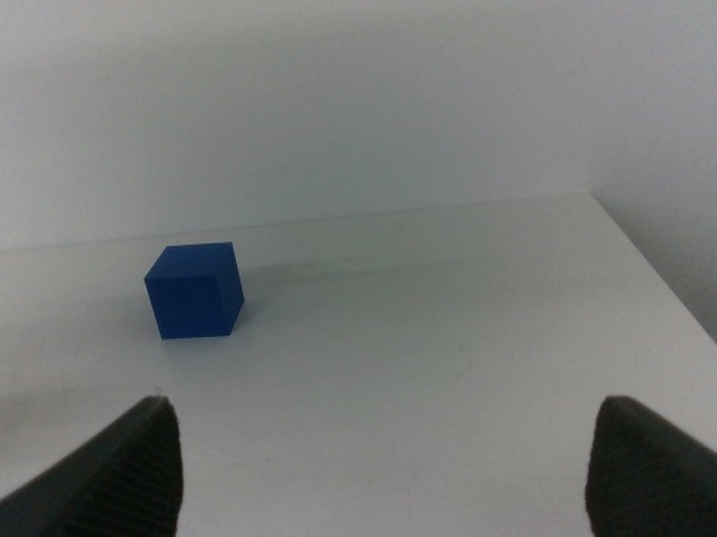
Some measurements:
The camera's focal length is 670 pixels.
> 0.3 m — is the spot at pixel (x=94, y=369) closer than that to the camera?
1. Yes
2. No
2
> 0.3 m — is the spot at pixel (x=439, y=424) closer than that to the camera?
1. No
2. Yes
1
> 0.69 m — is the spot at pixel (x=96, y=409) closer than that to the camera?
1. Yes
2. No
1
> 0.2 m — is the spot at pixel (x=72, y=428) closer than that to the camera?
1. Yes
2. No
2
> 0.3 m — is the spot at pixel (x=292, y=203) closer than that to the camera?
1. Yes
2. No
2
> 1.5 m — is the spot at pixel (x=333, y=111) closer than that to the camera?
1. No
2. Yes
2
